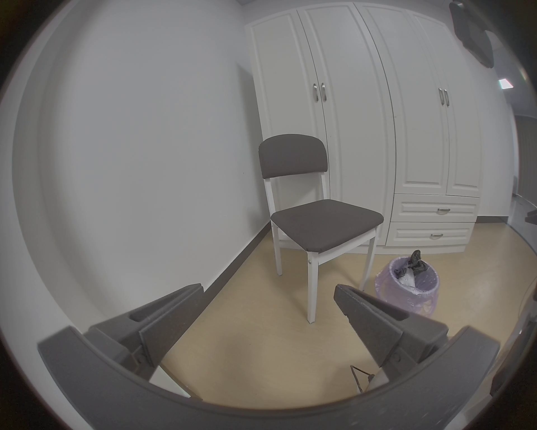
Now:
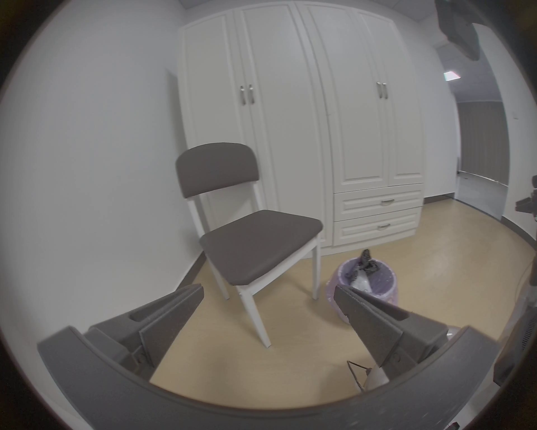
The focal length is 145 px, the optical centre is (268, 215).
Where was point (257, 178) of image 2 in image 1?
[325, 169]
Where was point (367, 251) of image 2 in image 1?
[418, 252]
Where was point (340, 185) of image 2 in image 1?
[401, 186]
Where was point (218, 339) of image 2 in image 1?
[266, 308]
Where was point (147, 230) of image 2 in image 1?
[220, 203]
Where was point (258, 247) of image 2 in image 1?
[328, 226]
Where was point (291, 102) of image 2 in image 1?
[360, 102]
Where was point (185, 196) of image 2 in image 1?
[263, 177]
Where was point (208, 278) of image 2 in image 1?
[263, 255]
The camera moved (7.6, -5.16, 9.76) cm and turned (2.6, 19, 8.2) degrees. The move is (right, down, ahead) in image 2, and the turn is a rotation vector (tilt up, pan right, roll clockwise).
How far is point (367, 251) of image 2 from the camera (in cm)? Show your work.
Same point in image 1: (418, 252)
Lens distortion: too large to triangulate
Depth by eye ≈ 53.7 cm
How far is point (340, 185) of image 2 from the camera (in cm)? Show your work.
Same point in image 1: (401, 186)
Lens distortion: too large to triangulate
Depth by eye ≈ 78.5 cm
